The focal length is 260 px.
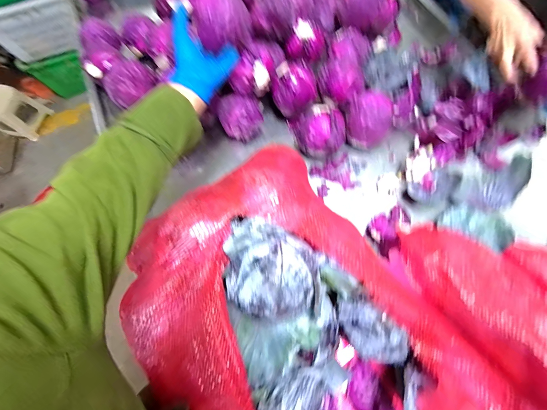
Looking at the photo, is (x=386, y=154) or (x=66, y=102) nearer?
(x=386, y=154)

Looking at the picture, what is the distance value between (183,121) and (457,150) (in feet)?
2.225

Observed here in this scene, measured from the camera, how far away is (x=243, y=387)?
13.51 inches

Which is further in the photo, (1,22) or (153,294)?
(1,22)

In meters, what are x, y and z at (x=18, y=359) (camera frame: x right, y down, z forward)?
(-0.157, 0.095, 0.159)

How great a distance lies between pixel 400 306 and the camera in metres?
0.435

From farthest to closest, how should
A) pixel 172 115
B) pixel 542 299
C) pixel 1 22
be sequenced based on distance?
pixel 1 22 > pixel 542 299 > pixel 172 115

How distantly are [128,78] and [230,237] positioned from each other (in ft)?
1.924

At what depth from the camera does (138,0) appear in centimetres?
108.1

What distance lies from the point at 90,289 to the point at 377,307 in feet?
1.375

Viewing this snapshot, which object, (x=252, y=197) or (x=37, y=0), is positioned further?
(x=37, y=0)

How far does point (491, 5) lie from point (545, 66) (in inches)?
7.09

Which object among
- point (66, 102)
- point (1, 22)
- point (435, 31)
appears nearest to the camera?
point (435, 31)

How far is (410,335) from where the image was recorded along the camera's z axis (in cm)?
43.4

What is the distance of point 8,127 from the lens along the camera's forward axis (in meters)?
1.622

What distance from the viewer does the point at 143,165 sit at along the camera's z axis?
0.341 meters

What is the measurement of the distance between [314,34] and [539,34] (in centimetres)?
49.3

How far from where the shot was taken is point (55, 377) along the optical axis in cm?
17.7

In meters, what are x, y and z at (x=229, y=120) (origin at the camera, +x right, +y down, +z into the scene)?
(-0.112, -0.216, 0.656)

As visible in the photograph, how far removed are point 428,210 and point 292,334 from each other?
0.452 meters

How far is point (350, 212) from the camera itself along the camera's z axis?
2.204 feet

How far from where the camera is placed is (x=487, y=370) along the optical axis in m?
0.423

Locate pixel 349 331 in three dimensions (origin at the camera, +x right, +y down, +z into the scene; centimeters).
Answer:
(13.9, 23.0, 46.8)
